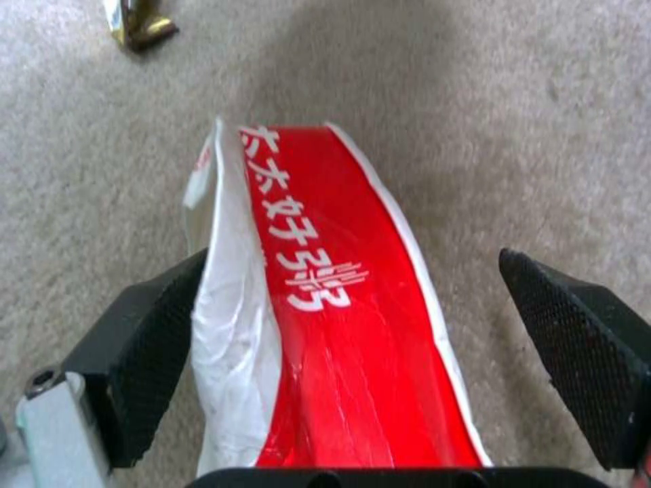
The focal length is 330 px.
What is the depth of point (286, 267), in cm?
11.4
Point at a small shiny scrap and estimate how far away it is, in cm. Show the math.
Location: (140, 24)
Opposite edges: (108, 26), (176, 26)
Apparent size = 176 - 108 = 68 px
Physical size ≈ 5.2 cm
Depth = focal length * physical size / apparent size = 330 * 5.2 / 68 = 25.2 cm
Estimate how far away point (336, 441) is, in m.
0.090
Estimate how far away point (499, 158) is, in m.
0.168
